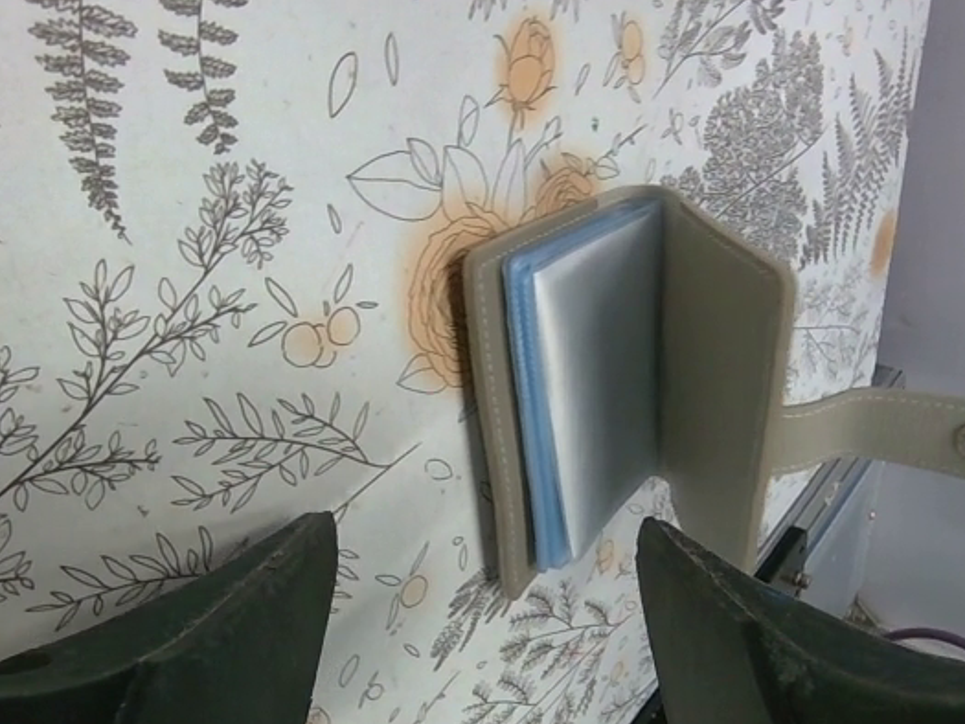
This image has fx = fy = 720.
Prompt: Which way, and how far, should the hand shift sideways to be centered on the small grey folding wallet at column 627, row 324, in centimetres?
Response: Right 4 centimetres

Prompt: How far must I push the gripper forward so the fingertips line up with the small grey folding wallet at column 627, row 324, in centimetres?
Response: Around 8 centimetres

